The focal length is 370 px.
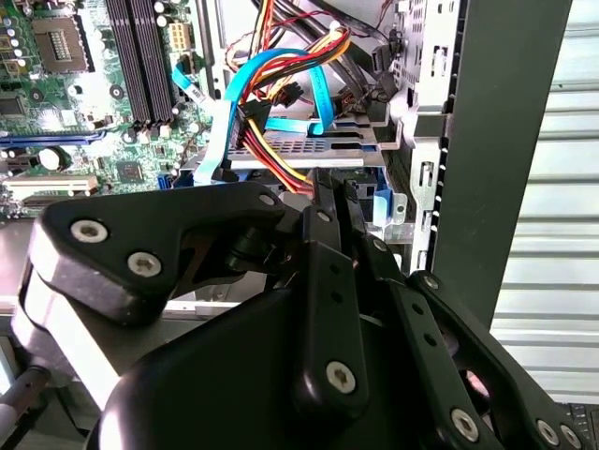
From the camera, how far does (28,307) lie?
0.243ft

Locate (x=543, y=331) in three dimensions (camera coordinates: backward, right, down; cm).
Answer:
(-41.7, 27.9, 12.3)

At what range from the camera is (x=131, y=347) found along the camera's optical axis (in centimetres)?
6.7

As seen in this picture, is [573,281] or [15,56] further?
[573,281]

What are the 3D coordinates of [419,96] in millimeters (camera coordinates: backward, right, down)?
(-154, 51, -53)

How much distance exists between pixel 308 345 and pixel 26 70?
37.5 cm

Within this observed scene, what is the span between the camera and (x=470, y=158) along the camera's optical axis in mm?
158

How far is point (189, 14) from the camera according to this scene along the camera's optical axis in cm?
28.5

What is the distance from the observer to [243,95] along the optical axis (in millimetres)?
167

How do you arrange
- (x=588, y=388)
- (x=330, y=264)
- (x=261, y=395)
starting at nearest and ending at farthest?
(x=261, y=395) < (x=330, y=264) < (x=588, y=388)

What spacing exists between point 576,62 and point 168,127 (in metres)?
0.334

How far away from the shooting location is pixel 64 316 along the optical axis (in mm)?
68

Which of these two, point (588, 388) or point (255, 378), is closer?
point (255, 378)

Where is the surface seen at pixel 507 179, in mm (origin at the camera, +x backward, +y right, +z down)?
(-161, 92, -19)

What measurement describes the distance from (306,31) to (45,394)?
2.145 metres

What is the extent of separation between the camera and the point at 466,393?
0.248ft

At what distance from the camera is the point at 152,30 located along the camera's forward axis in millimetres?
287

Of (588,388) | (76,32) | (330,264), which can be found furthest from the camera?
(588,388)

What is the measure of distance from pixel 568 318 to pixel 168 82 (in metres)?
0.476

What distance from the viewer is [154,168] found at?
13.70 inches

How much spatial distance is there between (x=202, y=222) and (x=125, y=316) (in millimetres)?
31

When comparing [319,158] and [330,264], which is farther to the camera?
[319,158]

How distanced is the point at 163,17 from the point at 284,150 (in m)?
0.160
